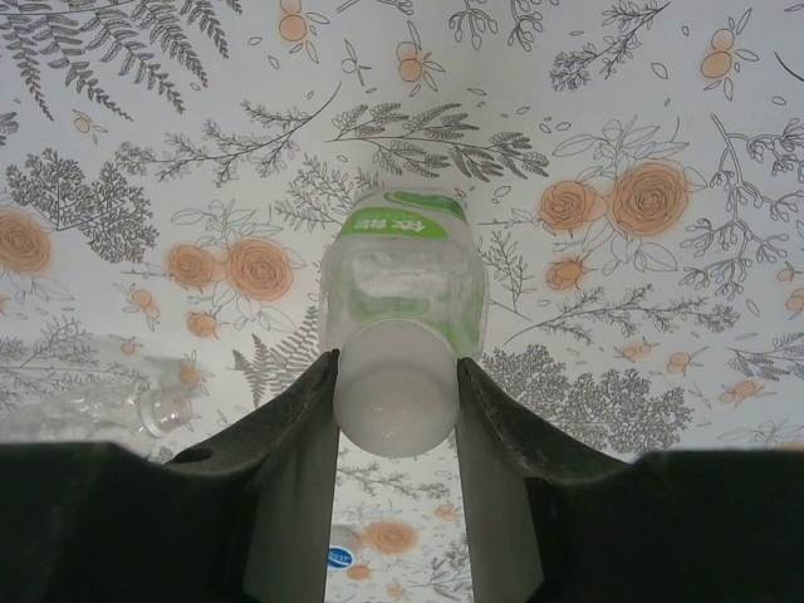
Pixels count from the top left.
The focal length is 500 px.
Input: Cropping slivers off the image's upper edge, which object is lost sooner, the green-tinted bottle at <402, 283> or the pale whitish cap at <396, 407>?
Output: The green-tinted bottle.
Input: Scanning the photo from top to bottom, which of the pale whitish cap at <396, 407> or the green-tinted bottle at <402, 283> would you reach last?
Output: The pale whitish cap.
